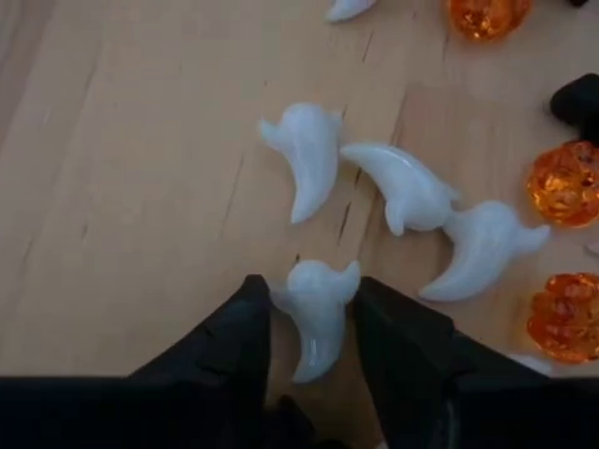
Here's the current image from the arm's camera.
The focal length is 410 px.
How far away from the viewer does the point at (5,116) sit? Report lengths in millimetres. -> 108 millimetres.
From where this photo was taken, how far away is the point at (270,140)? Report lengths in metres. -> 0.109 metres.
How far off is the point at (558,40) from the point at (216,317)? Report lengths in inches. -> 4.7 inches.
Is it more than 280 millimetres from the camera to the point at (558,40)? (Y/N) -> N.
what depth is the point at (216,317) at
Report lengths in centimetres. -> 7.9 centimetres.
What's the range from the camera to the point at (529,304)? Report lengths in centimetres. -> 10.6 centimetres.
